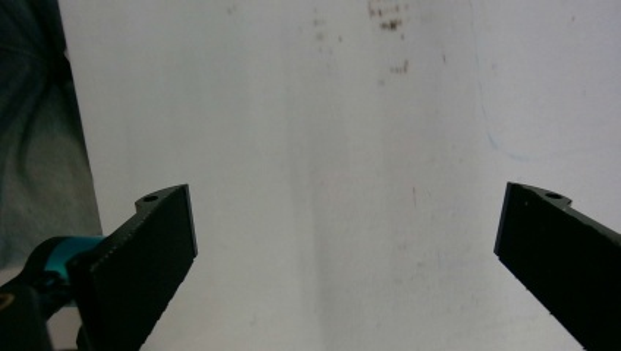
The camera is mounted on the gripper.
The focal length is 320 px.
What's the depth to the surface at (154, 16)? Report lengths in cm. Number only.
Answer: 23.2
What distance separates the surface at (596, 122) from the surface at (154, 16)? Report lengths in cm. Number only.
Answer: 34.7
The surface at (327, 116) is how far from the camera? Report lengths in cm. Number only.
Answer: 24.0
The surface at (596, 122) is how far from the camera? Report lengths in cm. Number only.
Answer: 24.7
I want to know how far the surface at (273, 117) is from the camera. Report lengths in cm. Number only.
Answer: 23.9
